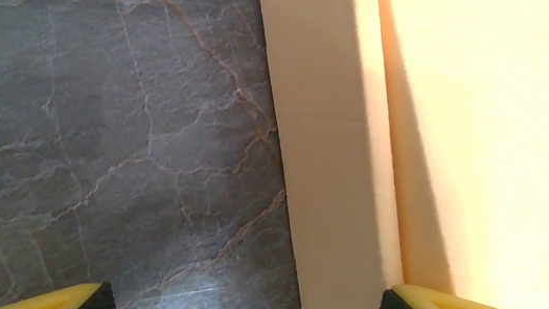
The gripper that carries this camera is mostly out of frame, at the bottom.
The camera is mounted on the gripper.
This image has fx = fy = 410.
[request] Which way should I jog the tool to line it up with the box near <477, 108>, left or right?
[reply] right
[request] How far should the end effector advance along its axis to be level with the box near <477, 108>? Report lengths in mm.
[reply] 18 mm
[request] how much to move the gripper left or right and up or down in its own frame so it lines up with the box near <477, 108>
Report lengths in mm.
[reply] right by 51 mm / up by 41 mm
